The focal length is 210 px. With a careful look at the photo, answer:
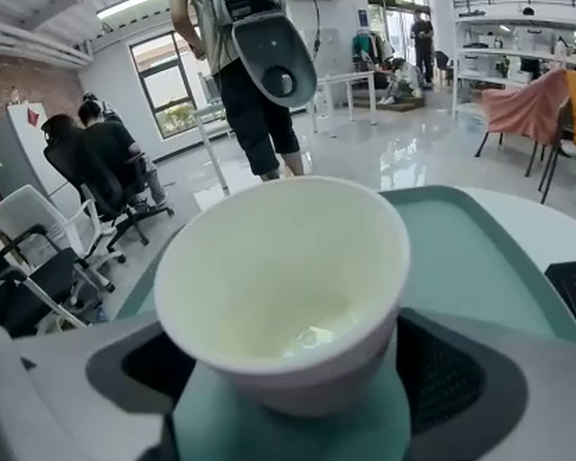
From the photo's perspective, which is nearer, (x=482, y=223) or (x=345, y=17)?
(x=482, y=223)

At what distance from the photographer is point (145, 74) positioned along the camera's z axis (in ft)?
9.784

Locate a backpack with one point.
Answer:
[246, 46]

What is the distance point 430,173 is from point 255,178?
5.257 ft

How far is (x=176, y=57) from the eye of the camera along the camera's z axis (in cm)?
305.7

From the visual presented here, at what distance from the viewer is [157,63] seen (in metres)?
2.974

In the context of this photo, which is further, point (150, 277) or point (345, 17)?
point (345, 17)

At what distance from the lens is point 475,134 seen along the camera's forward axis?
1.771 metres

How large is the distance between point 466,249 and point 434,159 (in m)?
1.965

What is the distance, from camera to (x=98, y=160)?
107.5 centimetres

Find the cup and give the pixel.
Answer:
(283, 284)

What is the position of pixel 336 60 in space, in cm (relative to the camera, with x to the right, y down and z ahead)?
(106.6, -368.1, 366.5)

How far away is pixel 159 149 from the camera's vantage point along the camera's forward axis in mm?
3793

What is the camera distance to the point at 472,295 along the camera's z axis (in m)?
0.114

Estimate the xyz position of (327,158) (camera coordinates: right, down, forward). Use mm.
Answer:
(417, -751, 2081)

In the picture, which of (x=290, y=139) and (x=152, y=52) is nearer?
(x=290, y=139)

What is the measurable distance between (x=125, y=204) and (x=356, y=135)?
2.578m

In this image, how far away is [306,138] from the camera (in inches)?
107.69

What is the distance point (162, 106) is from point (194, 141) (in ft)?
3.284
